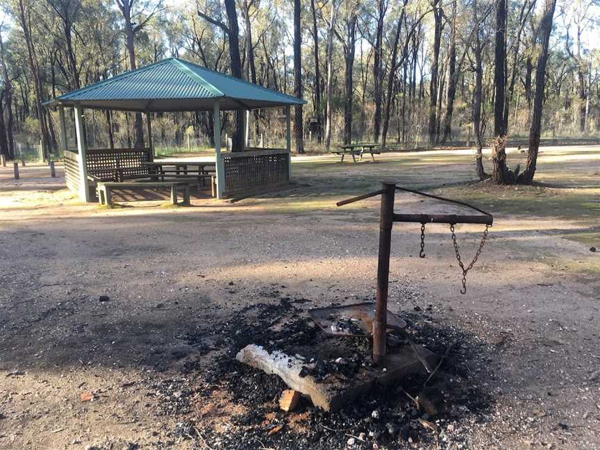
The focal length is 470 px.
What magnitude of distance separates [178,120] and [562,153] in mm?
37331

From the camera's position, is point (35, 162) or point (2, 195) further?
point (35, 162)

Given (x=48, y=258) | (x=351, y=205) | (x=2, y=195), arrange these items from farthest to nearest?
(x=2, y=195)
(x=351, y=205)
(x=48, y=258)

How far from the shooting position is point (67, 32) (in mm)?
32562

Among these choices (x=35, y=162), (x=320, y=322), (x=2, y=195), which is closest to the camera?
(x=320, y=322)

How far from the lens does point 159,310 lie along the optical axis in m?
4.12

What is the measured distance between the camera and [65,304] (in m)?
4.27

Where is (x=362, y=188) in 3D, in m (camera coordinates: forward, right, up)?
(12.66, 1.68, 0.99)

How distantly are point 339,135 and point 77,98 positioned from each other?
107 ft

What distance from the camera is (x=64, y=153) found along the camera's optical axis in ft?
46.3

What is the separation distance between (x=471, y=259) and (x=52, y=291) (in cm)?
467

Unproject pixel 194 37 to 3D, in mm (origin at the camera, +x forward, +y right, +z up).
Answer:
(44438, -10007, 17802)

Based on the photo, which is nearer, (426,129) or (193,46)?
(426,129)

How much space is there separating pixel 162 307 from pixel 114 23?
145 feet

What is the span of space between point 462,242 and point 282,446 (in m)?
5.10

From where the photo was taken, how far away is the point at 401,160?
75.3 ft

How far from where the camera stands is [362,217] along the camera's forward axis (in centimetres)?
872

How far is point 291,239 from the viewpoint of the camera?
696 cm

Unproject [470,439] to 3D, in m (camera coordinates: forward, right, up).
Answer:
(2.38, 0.87, -1.09)

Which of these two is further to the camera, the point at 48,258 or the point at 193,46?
the point at 193,46

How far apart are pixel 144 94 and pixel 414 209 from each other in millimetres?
6783

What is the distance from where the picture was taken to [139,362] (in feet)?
10.5

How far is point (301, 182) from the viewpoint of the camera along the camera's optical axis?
47.9 feet
